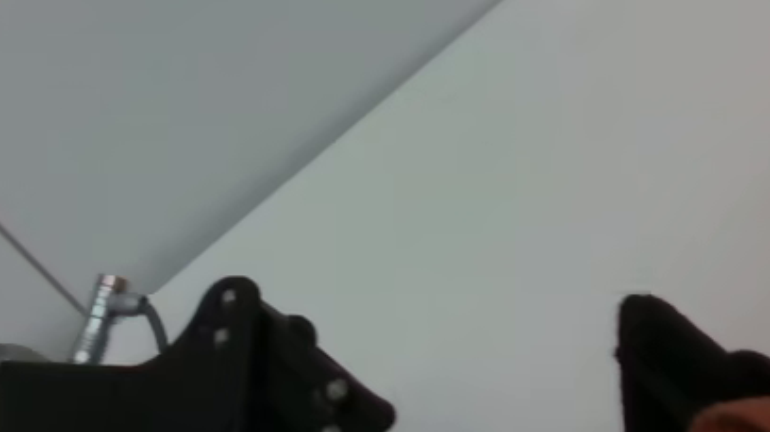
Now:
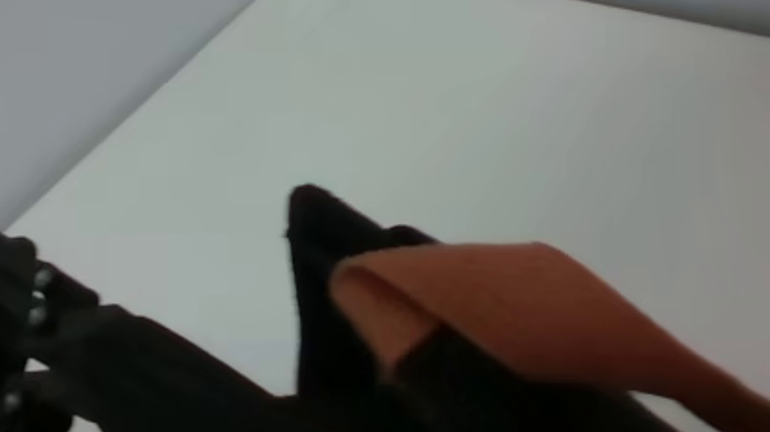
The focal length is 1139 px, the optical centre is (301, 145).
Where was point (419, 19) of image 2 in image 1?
[699, 32]
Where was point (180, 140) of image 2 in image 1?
[417, 147]
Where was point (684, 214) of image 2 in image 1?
out of view
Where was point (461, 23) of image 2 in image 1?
[750, 40]
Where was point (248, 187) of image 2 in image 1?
[493, 208]
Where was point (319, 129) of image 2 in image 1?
[577, 149]
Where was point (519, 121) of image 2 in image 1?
out of view
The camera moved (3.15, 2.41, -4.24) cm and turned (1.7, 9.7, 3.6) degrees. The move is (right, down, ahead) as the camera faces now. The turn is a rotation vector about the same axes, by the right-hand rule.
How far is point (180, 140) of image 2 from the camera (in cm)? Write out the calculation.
Same point in image 1: (417, 147)
Lens distortion: small
Without the rotation = (417, 147) rotated by (-1.7, -9.7, -3.6) degrees = (225, 180)
Parallax in x = 225 − 180 = 45 px
Pixels from centre = 225 − 301 = -76 px
Depth = (focal length × move right − pixels from centre × move ahead) ÷ parallax = (1139 × 3.15 − (-76) × (-4.24)) ÷ 45 = (3587.85 − 322.24) ÷ 45 = 3265.61 ÷ 45 = 72.6 cm
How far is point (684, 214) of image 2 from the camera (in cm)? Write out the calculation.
Same point in image 1: out of view, so can't triangulate
Depth ≈ 48.3 cm
